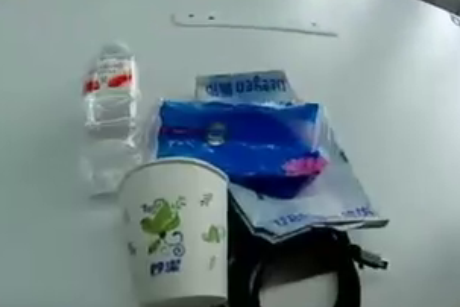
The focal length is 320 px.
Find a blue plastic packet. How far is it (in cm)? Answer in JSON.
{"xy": [260, 142], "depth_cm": 25.8}
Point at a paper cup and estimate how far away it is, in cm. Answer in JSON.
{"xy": [173, 198], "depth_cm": 17.6}
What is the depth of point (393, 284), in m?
0.235
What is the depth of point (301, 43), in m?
0.470
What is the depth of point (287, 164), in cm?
24.3
